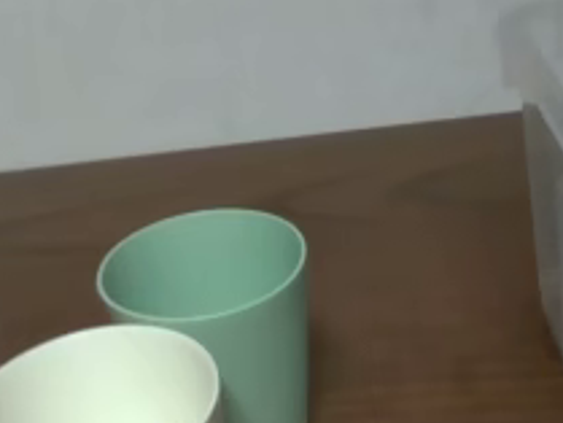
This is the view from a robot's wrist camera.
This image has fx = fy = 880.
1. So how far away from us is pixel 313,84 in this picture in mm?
590 mm.
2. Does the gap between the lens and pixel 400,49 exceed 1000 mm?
Nope.
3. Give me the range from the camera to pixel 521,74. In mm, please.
309 mm.
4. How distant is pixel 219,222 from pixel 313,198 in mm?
186 mm.
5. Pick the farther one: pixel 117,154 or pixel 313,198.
Pixel 117,154.
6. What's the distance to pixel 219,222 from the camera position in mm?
353 mm.
